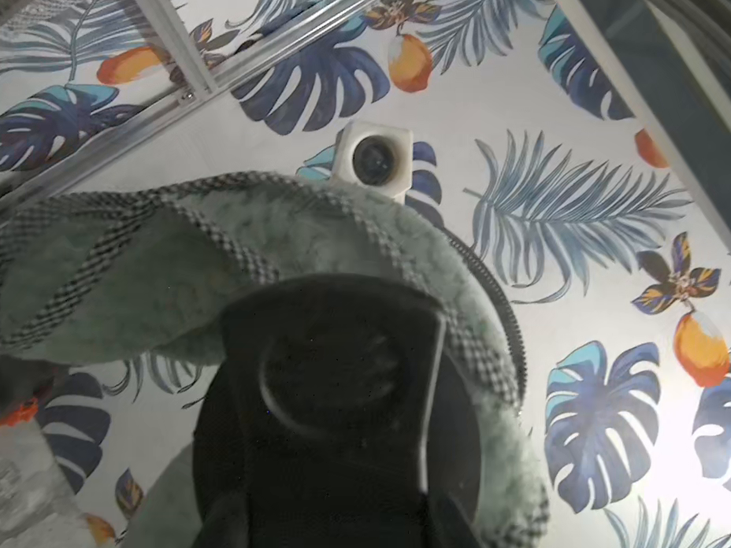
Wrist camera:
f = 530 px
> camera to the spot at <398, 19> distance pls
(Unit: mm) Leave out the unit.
804
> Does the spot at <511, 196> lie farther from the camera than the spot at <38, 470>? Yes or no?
Yes
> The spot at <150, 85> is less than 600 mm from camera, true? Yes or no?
No
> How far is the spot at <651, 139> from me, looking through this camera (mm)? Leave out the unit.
805
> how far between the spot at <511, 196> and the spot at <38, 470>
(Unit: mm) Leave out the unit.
716
